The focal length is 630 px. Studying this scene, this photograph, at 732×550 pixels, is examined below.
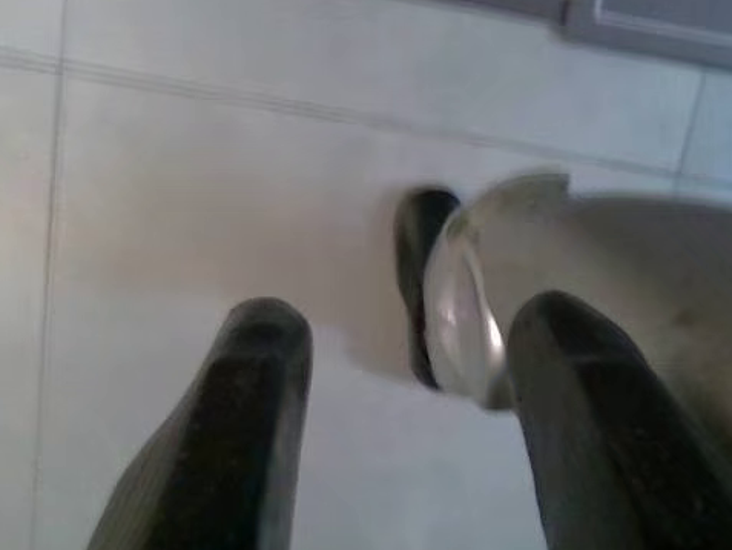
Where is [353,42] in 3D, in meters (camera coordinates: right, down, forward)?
(-0.011, -0.205, 0.560)

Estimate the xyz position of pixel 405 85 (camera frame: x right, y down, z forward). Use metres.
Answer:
(0.036, -0.170, 0.567)

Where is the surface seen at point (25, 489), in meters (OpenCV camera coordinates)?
(-0.347, 0.218, 0.629)

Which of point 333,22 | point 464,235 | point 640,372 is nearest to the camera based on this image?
point 640,372

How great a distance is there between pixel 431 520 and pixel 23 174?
20.55 inches

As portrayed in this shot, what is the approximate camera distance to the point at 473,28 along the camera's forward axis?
562 millimetres

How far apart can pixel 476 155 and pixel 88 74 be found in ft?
1.160

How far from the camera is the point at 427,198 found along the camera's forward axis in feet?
1.876

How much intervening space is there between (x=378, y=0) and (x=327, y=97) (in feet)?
0.306

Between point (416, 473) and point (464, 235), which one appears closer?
point (464, 235)

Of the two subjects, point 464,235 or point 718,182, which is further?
point 718,182

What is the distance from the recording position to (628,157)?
23.09 inches

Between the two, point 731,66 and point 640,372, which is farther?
point 731,66

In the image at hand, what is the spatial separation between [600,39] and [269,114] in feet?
0.999

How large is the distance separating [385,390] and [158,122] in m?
0.330

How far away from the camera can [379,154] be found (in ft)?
1.886

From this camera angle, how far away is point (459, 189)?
23.01 inches

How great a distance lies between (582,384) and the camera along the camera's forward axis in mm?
75

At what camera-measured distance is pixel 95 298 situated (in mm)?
594

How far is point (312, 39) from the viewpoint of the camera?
557mm

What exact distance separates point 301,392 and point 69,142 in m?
0.559

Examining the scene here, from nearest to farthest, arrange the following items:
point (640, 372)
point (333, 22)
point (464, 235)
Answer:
point (640, 372) < point (464, 235) < point (333, 22)

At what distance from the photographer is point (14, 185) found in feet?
1.882
